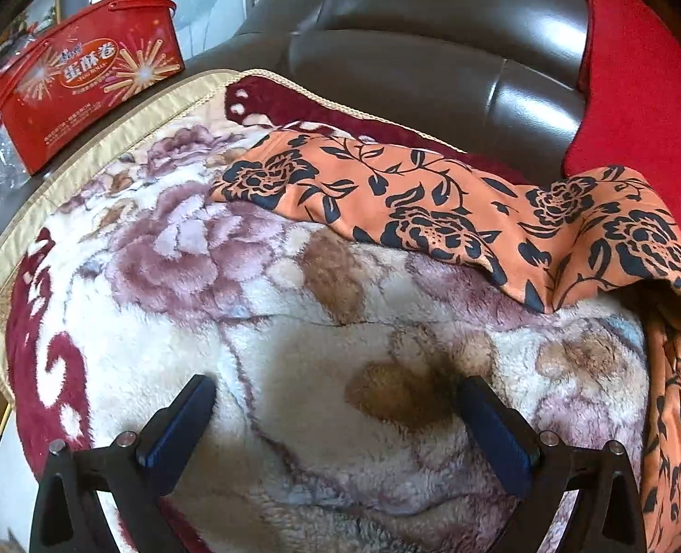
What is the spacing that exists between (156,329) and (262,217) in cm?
9.7

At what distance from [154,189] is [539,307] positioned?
303mm

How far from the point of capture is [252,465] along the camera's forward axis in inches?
3.36

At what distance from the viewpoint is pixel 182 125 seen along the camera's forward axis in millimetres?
296

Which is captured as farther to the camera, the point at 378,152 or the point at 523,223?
the point at 378,152

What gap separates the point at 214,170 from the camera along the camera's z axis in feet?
0.730

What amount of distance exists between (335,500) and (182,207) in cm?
20.5

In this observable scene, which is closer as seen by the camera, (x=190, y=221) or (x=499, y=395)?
(x=499, y=395)

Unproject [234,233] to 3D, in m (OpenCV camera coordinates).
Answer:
(-0.066, -0.027, 0.168)

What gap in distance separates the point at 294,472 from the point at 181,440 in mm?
42

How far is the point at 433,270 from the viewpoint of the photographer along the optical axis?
151 millimetres

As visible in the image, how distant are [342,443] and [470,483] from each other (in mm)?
54

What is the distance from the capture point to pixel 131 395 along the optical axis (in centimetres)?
9.6

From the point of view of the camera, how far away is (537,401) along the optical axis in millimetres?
98

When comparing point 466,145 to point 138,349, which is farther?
point 466,145

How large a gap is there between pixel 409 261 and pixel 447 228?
33 millimetres

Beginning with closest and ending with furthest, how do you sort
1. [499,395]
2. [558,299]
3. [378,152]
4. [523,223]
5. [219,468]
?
[219,468]
[499,395]
[558,299]
[523,223]
[378,152]

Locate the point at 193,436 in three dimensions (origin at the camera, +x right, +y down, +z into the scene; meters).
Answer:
(-0.051, 0.055, 0.078)

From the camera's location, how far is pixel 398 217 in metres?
0.168

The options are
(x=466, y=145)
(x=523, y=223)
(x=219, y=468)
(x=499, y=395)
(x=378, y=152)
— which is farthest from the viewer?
(x=466, y=145)

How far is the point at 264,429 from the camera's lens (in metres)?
0.095

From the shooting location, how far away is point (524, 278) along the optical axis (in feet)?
0.453

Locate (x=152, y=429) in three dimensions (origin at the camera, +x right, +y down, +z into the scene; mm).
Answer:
(-57, 46, 63)
